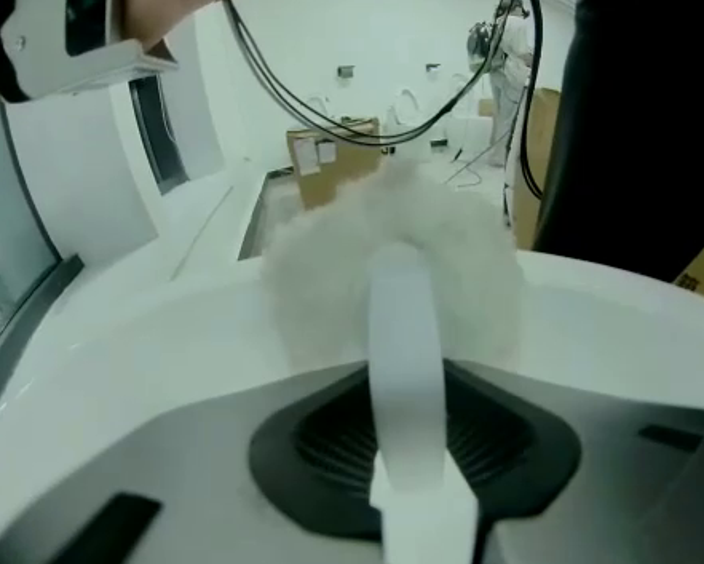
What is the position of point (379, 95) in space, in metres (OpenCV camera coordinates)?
(0.209, -2.108, 2.242)

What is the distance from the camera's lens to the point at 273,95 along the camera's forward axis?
1842mm

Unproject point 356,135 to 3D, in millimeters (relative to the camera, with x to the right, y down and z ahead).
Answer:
(-4, -687, 1016)

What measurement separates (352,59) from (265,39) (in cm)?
92.0

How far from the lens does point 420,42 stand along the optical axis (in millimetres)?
1914

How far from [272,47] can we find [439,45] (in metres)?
1.968

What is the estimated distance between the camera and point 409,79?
85.65 inches

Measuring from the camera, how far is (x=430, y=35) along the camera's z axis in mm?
1868

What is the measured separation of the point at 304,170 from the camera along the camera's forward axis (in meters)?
1.126

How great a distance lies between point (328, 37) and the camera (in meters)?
1.776

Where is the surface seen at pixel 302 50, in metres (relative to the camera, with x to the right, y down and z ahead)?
(-0.646, -2.254, 1.808)

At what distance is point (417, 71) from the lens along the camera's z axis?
83.60 inches

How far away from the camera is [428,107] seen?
7.725 feet

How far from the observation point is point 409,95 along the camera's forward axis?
6.963ft
